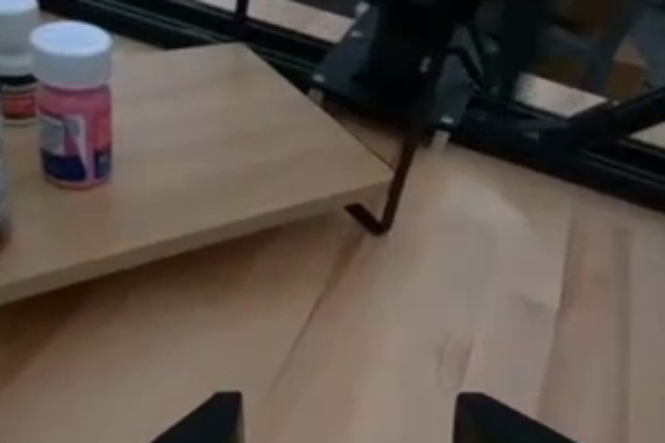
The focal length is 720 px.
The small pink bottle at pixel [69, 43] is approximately 0.035 m in width.
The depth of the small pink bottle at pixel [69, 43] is 0.342 m.
